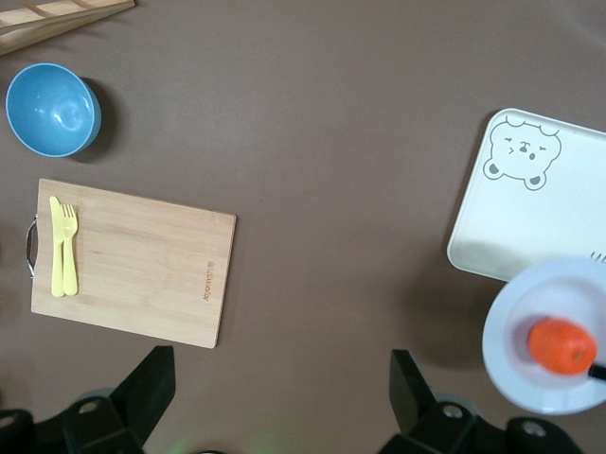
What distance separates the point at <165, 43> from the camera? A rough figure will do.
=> around 572 millimeters
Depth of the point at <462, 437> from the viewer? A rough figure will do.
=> around 94 millimeters
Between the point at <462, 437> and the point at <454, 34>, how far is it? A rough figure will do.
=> around 613 millimeters
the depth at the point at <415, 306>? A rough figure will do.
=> around 628 millimeters
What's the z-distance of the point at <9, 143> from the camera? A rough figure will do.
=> around 605 millimeters
